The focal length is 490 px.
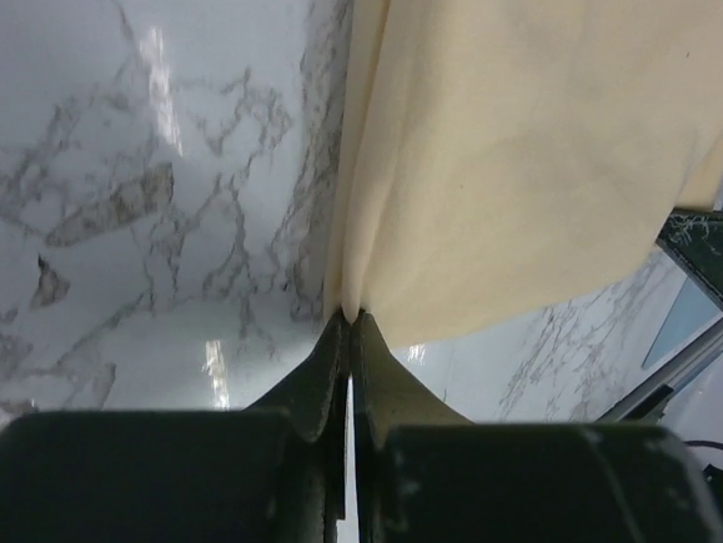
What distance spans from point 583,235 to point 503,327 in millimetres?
56

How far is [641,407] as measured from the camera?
1.665 feet

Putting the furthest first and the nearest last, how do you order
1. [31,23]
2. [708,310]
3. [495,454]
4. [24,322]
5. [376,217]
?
[708,310], [376,217], [24,322], [31,23], [495,454]

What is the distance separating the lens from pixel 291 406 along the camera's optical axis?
0.082 m

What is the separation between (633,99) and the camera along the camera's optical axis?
17.4cm

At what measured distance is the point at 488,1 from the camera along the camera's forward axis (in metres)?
0.115

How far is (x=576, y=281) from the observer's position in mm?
213

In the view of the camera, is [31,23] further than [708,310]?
No

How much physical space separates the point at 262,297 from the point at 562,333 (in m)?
0.205

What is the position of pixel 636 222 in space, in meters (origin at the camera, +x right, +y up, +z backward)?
(0.123, 0.022, -0.220)

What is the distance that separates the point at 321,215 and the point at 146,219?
0.147 ft

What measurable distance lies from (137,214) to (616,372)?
1.307 ft

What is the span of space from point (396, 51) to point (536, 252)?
10.4 cm

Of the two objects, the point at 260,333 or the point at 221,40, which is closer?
the point at 221,40

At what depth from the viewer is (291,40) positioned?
0.102 meters

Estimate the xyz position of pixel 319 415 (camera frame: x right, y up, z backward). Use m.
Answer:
(-0.007, -0.022, -0.077)

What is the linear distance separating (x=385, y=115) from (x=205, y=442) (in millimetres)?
97

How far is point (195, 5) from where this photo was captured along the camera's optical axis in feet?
0.288

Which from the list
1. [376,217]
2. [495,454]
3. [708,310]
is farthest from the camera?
[708,310]

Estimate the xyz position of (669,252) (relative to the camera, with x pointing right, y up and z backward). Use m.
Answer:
(0.158, 0.010, -0.250)

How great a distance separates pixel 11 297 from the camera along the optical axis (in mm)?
93

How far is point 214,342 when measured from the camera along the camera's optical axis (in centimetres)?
12.9

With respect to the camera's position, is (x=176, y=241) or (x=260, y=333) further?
(x=260, y=333)
